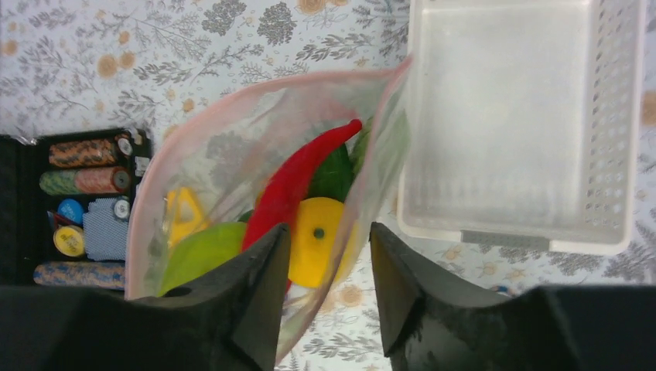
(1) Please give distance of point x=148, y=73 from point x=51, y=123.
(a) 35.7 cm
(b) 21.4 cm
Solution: b
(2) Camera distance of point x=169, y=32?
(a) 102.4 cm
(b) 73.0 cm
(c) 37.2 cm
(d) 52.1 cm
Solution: d
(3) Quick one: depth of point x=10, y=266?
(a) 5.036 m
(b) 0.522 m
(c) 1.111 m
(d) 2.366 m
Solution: b
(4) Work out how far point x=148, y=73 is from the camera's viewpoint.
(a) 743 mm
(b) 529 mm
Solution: b
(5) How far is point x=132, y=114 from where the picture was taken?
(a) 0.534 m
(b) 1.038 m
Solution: a
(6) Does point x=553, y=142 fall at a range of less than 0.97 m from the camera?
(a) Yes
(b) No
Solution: a
